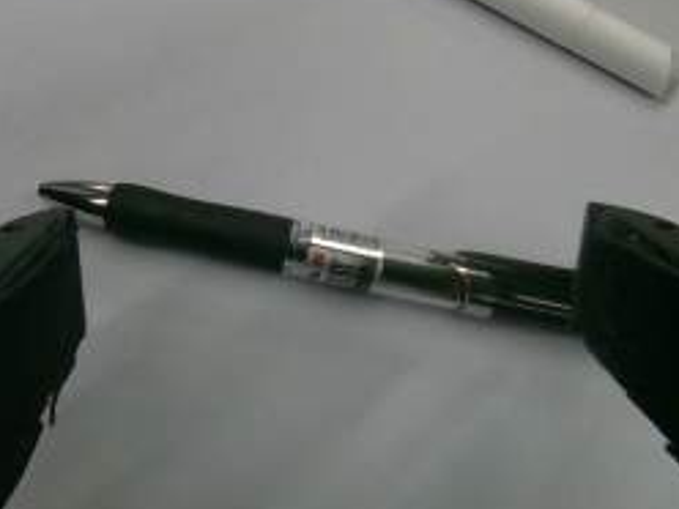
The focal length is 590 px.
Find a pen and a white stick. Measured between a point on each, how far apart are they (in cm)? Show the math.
Pen: pixel (477, 283), depth: about 12.2 cm
White stick: pixel (590, 31), depth: about 15.6 cm
Difference across the image: about 7.5 cm
Depth difference = 15.6 - 12.2 = 3.4 cm
Total distance = sqrt(difference across the image^2 + depth difference^2) = sqrt(7.5^2 + 3.4^2) = 8.2 cm
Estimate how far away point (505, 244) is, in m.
0.134
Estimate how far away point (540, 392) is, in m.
0.119
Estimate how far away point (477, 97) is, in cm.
15.4
